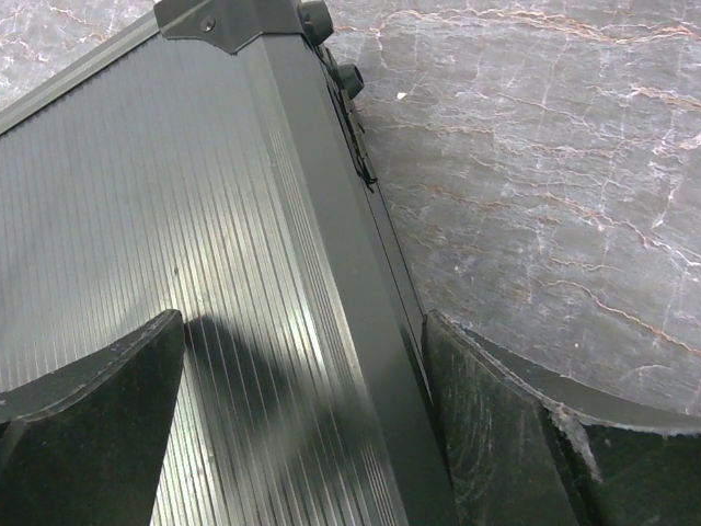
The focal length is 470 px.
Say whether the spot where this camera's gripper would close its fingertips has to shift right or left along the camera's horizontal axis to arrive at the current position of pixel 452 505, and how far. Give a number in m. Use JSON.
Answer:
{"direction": "right", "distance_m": 0.042}

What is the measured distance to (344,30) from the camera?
266mm

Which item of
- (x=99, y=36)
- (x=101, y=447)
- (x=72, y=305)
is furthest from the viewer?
(x=99, y=36)

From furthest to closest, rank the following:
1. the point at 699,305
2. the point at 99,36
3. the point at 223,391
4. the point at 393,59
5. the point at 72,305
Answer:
1. the point at 99,36
2. the point at 393,59
3. the point at 699,305
4. the point at 72,305
5. the point at 223,391

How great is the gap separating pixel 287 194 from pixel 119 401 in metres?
0.079

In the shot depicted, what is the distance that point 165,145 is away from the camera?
165mm

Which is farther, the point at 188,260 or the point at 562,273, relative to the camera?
the point at 562,273

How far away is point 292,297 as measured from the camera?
139 millimetres

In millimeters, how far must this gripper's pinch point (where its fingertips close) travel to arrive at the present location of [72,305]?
90

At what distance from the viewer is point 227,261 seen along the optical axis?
14.9 centimetres

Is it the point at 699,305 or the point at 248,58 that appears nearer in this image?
the point at 248,58

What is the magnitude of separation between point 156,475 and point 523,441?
87 mm

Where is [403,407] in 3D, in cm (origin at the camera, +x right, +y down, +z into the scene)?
(1.4, 3.9, 13.1)

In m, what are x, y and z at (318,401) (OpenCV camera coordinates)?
(-0.009, 0.039, 0.131)

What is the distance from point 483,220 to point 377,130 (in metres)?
0.072

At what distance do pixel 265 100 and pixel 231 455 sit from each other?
0.113m

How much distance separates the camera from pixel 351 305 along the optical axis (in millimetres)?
136

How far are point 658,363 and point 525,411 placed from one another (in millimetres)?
146

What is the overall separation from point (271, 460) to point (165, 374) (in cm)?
3.9

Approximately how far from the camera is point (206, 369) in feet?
0.473

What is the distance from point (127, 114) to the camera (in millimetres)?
173

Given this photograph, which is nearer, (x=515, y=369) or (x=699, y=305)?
(x=515, y=369)

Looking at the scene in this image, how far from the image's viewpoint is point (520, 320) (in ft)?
0.694

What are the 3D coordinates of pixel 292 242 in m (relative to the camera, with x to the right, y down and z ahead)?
(-0.018, -0.006, 0.143)

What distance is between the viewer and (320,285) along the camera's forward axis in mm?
138

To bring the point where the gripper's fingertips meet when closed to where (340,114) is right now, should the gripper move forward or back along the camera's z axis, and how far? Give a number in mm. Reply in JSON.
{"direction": "forward", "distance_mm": 32}

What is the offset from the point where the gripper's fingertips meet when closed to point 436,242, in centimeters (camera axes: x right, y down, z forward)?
(5.5, -2.7, 8.0)
